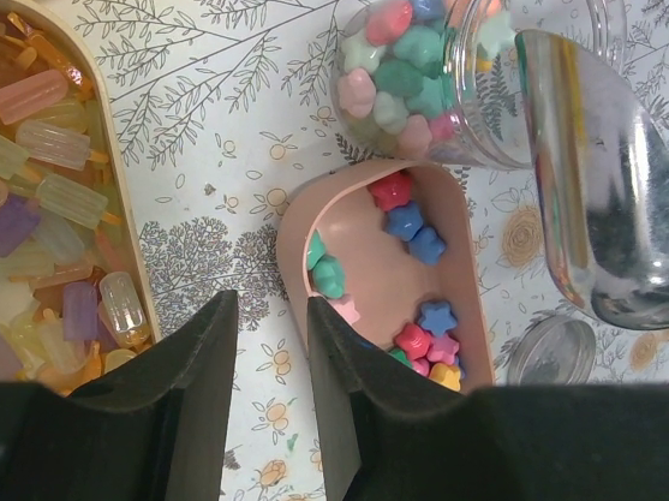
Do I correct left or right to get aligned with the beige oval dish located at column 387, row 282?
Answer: Right.
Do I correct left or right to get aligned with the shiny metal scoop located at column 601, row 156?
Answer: Right.
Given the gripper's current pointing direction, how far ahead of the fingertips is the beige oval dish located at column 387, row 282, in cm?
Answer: Roughly 8.8 centimeters.
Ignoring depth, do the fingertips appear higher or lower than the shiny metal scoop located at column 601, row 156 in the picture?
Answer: Lower.
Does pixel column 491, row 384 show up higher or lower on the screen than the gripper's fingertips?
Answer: Lower.
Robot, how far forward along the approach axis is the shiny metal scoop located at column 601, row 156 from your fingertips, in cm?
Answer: Roughly 3.6 centimeters.
